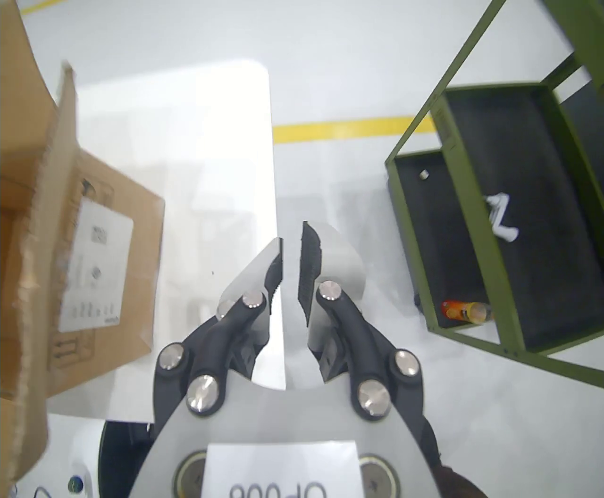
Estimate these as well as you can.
Prompt: the depth at the orange-capped tube at pixel (x=465, y=311) in cm? Just the number.
Response: 67.7

Prompt: the depth at the spot at pixel (x=436, y=119) in cm? Just the number.
Response: 58.1

Prompt: the depth at the spot at pixel (x=322, y=217) in cm? Just the number.
Response: 98.4

Prompt: the depth at the spot at pixel (x=409, y=146) in cm? Just the number.
Response: 104.2

Prompt: the depth at the spot at pixel (x=138, y=77) in cm? Just the number.
Response: 41.2

Prompt: the depth at the spot at pixel (x=103, y=219) in cm? Just the number.
Response: 23.7

Prompt: Estimate the camera's range to the spot at pixel (x=502, y=174). Measure in cm. Just the number.
Response: 56.1

Prompt: Work out how far the spot at pixel (x=514, y=221) is from the camera's viewpoint. Measure in cm. Just the number.
Response: 53.7

